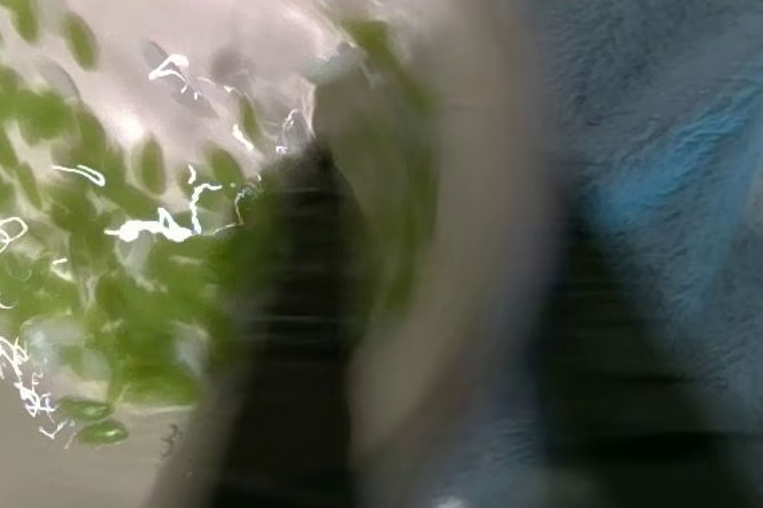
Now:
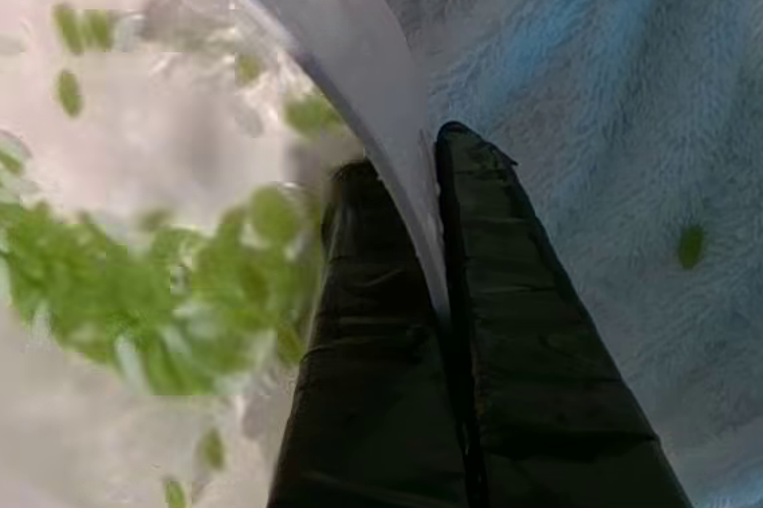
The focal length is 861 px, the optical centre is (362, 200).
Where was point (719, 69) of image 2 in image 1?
out of view
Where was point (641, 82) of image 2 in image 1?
[754, 242]
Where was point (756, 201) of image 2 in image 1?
out of view
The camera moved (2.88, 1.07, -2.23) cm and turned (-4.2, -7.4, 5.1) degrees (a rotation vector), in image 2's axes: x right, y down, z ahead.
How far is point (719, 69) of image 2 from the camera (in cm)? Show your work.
Same point in image 1: out of view, so can't triangulate
Depth by eye ≈ 13.9 cm
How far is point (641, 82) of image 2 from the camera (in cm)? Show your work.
Same point in image 1: (754, 242)
Lens distortion: small
With the camera's turn undone = (754, 242) rotated by (4.2, 7.4, -5.1) degrees = (897, 137)
Shift in x = 897 - 641 = 256 px
Pixels from centre = 897 - 362 = 535 px
Depth = (focal length * move right - pixels from centre * move ahead) / shift = (861 * 2.88 - 535 * (-2.23)) / 256 = (2479.68 - (-1193.05)) / 256 = 3672.73 / 256 = 14.3 cm
